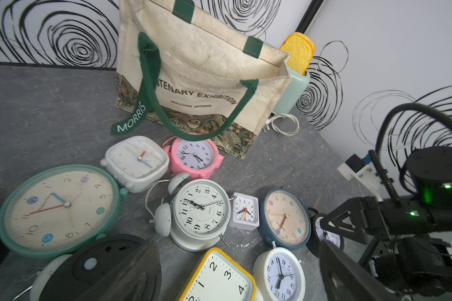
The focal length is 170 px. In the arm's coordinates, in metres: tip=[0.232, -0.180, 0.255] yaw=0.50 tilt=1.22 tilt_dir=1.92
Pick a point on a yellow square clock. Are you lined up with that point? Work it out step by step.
Yellow square clock: pixel (219, 280)
Going straight down, the gripper lands at: (175, 288)
Offset right in the picture ≈ 0.061 m
Offset up in the picture ≈ 0.009 m
Picture right, in the arm's axes = (cos(yaw), sin(yaw)) = (cos(0.50), sin(0.50)) = (0.878, 0.479)
Picture up, in the arm's axes = (-sin(yaw), cos(yaw)) = (-0.479, 0.878)
Move = offset right * picture right + offset up * picture up = 0.061 * (0.878, 0.479) + 0.009 * (-0.479, 0.878) = (0.049, 0.037) m
Goal = tip + move = (0.232, -0.180) + (0.049, 0.037) = (0.281, -0.143) m
Length of the move = sqrt(0.049^2 + 0.037^2) = 0.061 m
Lined up (within 0.02 m)? 0.061 >= 0.02, so no
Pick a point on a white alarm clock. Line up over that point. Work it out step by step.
White alarm clock: pixel (136, 160)
Going straight down, the gripper lands at: (175, 288)
Offset right in the picture ≈ -0.116 m
Offset up in the picture ≈ 0.172 m
Picture right, in the arm's axes = (cos(yaw), sin(yaw)) = (cos(0.50), sin(0.50)) = (0.878, 0.479)
Picture up, in the arm's axes = (-sin(yaw), cos(yaw)) = (-0.479, 0.878)
Move = offset right * picture right + offset up * picture up = -0.116 * (0.878, 0.479) + 0.172 * (-0.479, 0.878) = (-0.184, 0.095) m
Goal = tip + move = (0.232, -0.180) + (-0.184, 0.095) = (0.048, -0.085) m
Length of the move = sqrt((-0.184)^2 + 0.095^2) = 0.207 m
Lined up to begin with (within 0.02 m)? 0.207 >= 0.02, so no
